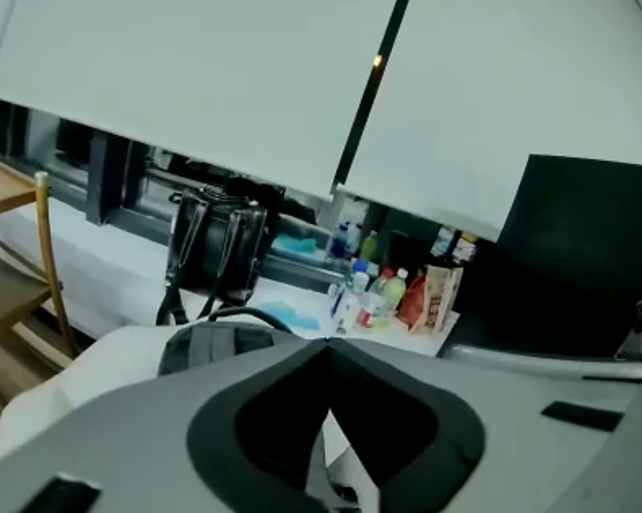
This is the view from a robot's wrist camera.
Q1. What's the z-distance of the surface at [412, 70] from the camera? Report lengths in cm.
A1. Depth: 53.5 cm.

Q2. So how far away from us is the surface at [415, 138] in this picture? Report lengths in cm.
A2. Depth: 61.8 cm.

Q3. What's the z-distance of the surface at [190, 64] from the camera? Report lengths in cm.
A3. The camera is 51.0 cm from the surface at [190, 64].

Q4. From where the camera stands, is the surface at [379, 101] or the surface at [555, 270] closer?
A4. Pretty sure it's the surface at [555, 270].

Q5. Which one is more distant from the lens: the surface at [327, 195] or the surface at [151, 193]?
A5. That's the surface at [151, 193].

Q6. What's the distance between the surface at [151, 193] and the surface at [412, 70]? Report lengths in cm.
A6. Around 111.3 cm, point to point.

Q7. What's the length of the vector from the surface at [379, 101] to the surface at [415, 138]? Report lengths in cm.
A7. Straight line: 15.0 cm.

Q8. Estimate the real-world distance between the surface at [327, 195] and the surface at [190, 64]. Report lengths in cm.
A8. Around 54.9 cm.

